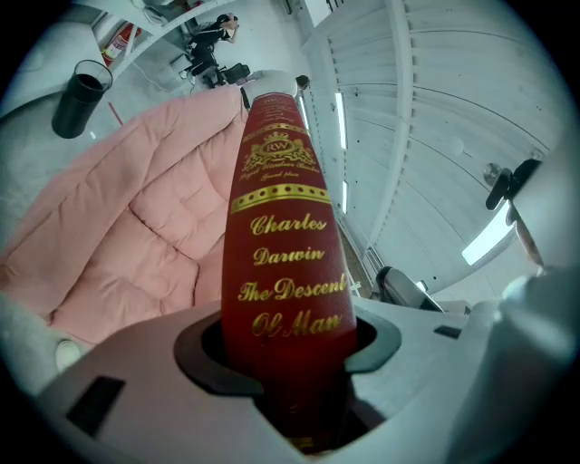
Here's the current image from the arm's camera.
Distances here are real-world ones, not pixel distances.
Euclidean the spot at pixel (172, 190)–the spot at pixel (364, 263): 188.8 in
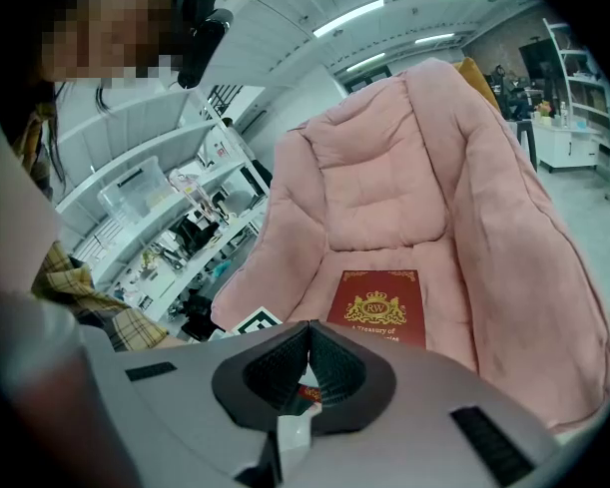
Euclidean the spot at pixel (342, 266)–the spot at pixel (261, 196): 47.4 in
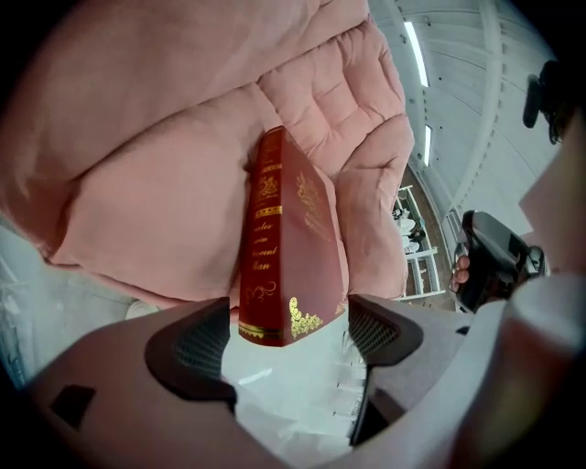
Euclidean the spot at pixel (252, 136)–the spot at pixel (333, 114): 13.0 in
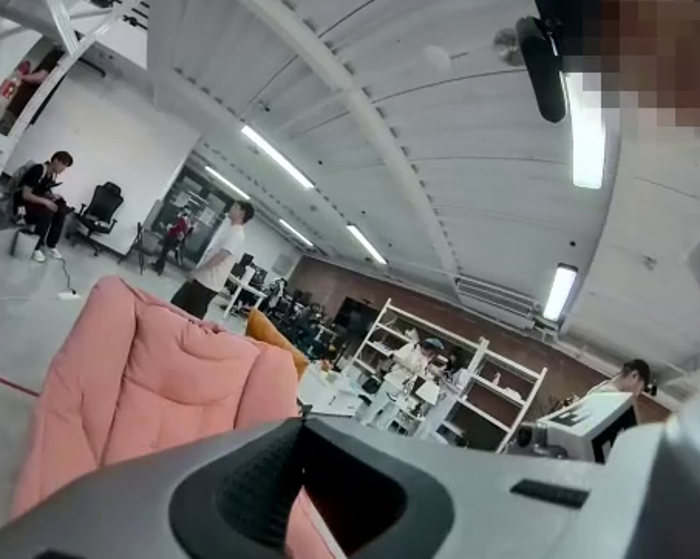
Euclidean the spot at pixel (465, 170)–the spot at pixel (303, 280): 156.1 in
